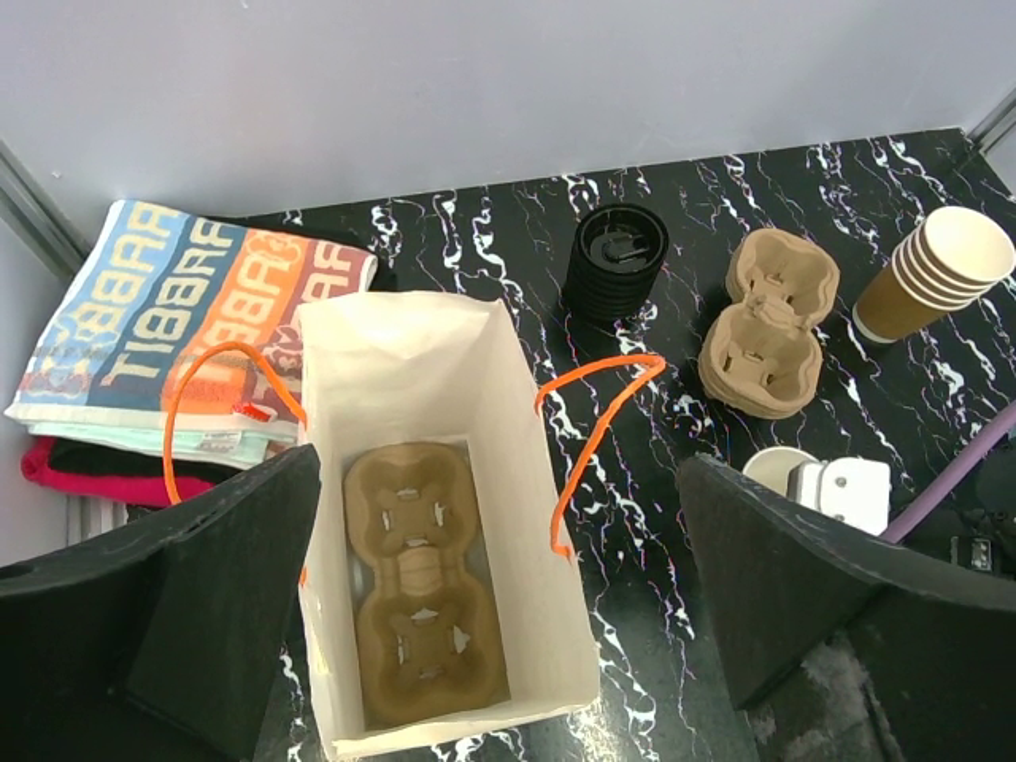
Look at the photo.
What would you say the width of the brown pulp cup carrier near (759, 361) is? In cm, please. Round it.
Looks like 9 cm.
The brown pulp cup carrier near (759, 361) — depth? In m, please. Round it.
The depth is 0.63 m.
